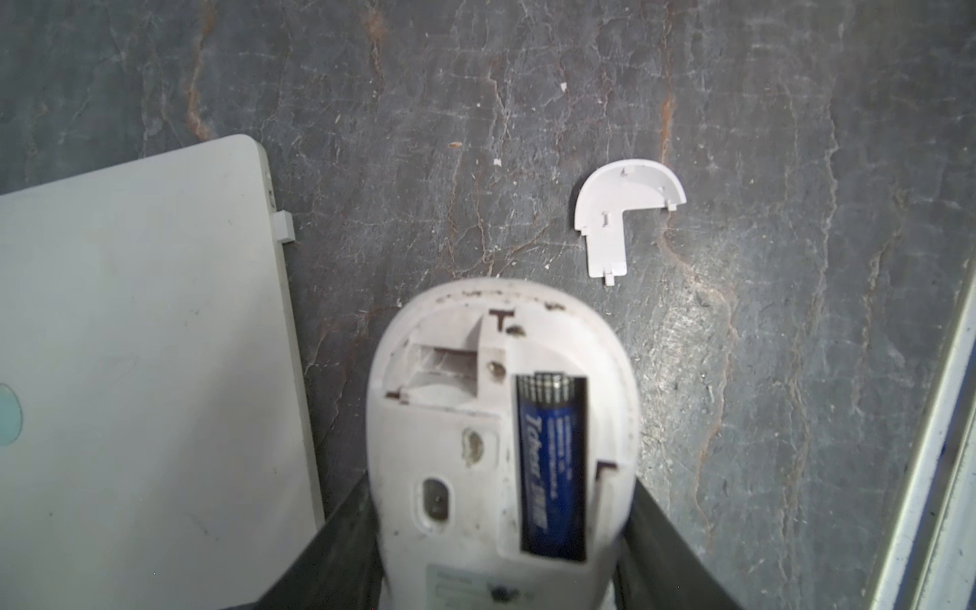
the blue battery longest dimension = 3.8 centimeters
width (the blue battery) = 1.3 centimeters
